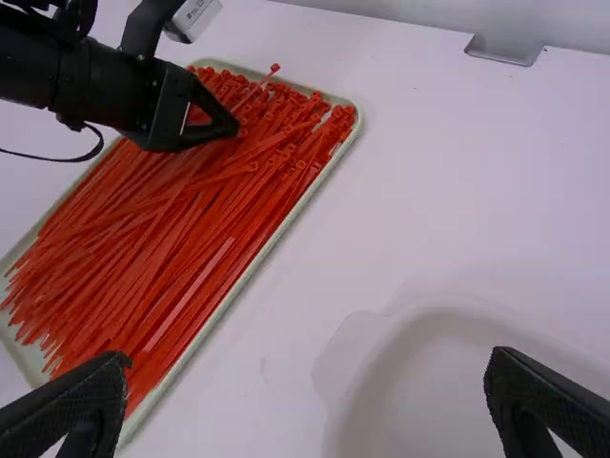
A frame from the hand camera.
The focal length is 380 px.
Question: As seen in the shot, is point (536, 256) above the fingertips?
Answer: Yes.

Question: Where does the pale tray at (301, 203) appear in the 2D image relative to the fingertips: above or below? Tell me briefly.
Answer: In the 2D image, the pale tray at (301, 203) is above the fingertips.

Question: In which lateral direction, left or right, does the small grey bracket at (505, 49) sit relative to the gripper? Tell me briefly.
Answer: Right, no doubt.

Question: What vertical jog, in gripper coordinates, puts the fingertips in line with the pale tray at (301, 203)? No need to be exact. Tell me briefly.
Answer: It's 5cm down.

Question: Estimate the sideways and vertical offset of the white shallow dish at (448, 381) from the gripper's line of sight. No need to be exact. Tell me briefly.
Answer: Shift it 9cm to the right and 12cm down.

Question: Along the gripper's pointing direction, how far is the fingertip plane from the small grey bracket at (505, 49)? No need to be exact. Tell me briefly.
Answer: Around 34cm to go.

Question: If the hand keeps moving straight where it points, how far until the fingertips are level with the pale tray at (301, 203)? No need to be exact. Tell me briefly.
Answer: Around 23cm forward.

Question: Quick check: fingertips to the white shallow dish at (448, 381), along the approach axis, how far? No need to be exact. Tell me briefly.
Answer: I'd say 10cm.

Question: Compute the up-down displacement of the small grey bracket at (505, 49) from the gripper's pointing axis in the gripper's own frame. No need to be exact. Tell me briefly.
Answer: It's 8cm up.

